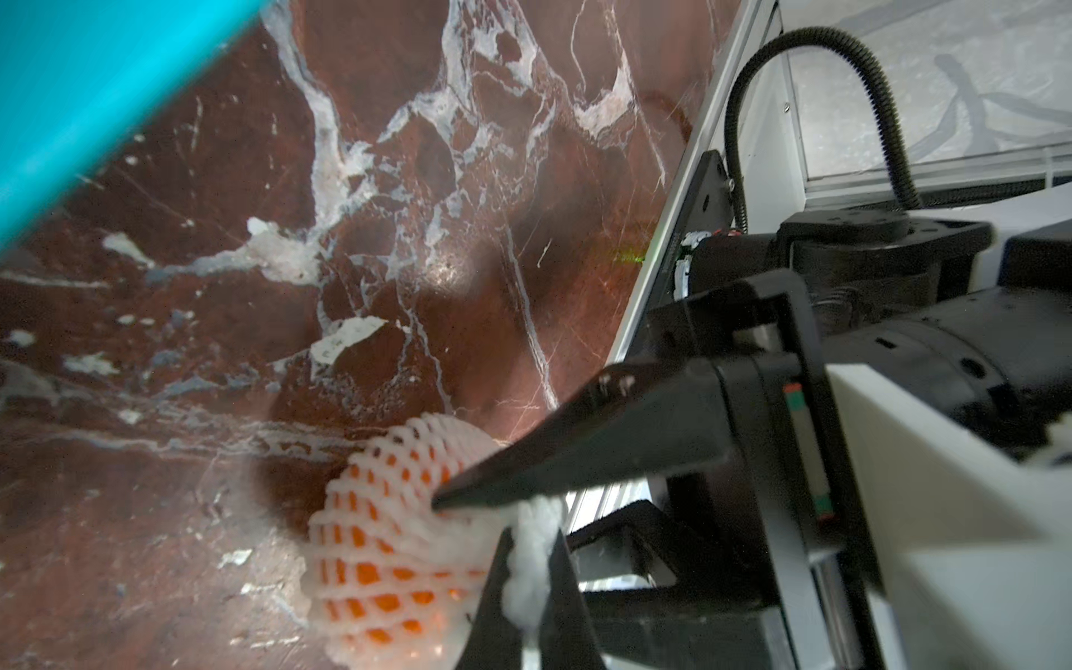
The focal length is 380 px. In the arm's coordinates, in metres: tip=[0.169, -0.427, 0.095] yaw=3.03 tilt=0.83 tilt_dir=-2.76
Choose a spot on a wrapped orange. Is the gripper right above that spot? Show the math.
Wrapped orange: at (372, 574)
Where the gripper would land: (394, 449)
Offset right in the image ≈ -0.025 m
Offset up in the image ≈ -0.016 m
Image right, in the arm's axes = (cos(yaw), sin(yaw)) = (cos(3.03), sin(3.03)) = (-0.994, 0.111)
Image up, in the arm's axes = (-sin(yaw), cos(yaw)) = (-0.111, -0.994)
Move = offset right × image right + offset up × image up = -0.025 × (-0.994, 0.111) + (-0.016) × (-0.111, -0.994) = (0.027, 0.013) m
New position = tip + move = (0.169, -0.427) + (0.027, 0.013) = (0.196, -0.414) m
Distance to move = √(0.027² + 0.013²) = 0.030 m
Lined up (within 0.02 m)? 0.030 ≥ 0.02, so no
